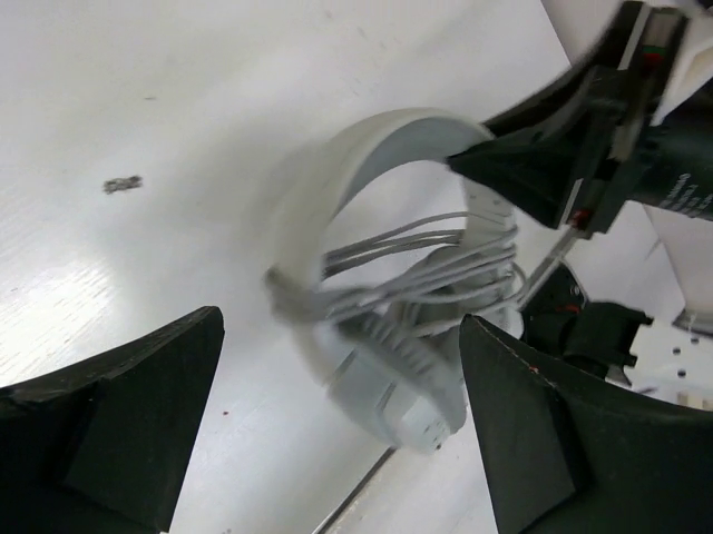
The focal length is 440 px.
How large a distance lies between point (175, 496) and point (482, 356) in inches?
3.58

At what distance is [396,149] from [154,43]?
266 millimetres

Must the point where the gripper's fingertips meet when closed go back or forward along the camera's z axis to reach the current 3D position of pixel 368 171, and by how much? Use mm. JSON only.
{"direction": "forward", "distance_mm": 87}

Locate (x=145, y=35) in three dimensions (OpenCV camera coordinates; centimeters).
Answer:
(-17.9, -20.0, 36.7)

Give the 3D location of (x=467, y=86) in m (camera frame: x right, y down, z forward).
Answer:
(0.133, -0.222, 0.523)

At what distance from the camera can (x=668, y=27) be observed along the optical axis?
0.591 ft

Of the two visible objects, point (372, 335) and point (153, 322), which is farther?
point (153, 322)

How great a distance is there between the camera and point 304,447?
452mm

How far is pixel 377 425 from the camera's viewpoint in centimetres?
23.0

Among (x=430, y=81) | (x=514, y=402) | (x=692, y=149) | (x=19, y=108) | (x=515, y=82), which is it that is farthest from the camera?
(x=515, y=82)

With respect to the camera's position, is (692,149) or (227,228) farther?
(227,228)

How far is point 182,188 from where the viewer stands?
15.20 inches

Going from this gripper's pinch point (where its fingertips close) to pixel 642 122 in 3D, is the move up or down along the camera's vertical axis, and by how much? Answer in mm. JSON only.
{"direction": "up", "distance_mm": 76}

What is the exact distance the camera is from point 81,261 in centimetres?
35.4

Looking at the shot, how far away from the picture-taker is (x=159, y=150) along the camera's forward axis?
14.83 inches

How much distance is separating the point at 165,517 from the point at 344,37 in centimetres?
45.7

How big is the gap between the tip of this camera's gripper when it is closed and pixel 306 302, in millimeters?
57

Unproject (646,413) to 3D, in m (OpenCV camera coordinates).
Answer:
(0.043, 0.021, 0.064)

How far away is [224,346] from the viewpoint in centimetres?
41.0

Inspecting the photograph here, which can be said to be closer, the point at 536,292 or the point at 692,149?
the point at 692,149

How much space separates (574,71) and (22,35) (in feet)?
1.274

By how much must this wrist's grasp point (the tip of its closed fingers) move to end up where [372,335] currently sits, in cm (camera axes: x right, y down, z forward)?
(1.4, 1.6, 7.1)

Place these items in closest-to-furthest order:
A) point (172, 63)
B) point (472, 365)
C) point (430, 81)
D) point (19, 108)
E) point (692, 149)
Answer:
point (472, 365) < point (692, 149) < point (19, 108) < point (172, 63) < point (430, 81)

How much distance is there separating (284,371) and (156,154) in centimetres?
23.4

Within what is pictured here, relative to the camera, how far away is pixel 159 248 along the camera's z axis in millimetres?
380

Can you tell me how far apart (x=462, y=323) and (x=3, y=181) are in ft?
1.196

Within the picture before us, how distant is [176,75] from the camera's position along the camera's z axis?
0.379m
